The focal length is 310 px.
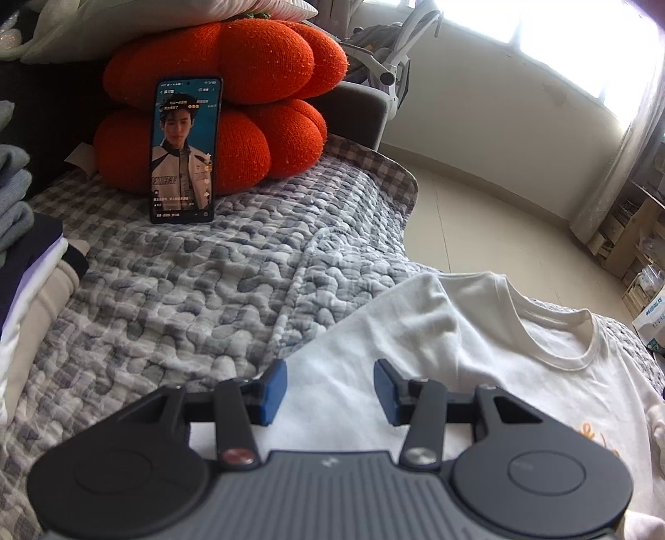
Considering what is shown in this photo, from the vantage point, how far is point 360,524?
40 mm

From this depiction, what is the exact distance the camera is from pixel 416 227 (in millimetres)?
1252

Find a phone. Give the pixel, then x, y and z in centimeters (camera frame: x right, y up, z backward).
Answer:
(185, 150), at (-14.9, 14.8, -27.3)

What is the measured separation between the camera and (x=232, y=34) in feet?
0.797

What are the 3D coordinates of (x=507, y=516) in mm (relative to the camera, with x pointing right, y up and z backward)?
(32, -40, -38)

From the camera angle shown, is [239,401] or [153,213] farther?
[153,213]

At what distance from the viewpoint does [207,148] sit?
280mm

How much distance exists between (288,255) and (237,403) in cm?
20.8

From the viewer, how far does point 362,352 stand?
0.630 ft

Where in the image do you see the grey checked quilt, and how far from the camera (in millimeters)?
[187,299], 223 millimeters

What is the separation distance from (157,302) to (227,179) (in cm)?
16.8

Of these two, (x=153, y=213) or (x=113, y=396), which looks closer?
(x=113, y=396)

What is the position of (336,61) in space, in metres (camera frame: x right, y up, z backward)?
(0.009, 0.315, -0.337)

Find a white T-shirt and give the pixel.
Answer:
(457,353)

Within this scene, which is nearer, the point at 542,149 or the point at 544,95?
the point at 544,95

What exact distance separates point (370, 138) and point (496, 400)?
570 mm

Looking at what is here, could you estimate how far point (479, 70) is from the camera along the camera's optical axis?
1.423 metres

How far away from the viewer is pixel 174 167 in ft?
0.910

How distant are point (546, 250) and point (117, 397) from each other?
1960 millimetres

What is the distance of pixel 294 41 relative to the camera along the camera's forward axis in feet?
0.893
